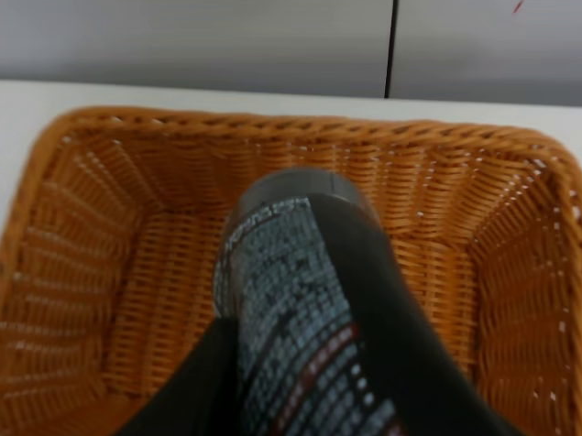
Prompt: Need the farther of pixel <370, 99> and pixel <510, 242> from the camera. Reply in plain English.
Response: The more distant is pixel <370, 99>.

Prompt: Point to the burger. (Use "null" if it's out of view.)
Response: null

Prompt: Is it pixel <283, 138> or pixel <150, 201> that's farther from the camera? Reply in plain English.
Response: Farther: pixel <150, 201>

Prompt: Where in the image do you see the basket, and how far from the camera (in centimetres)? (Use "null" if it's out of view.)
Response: <118, 264>, 35.9 centimeters

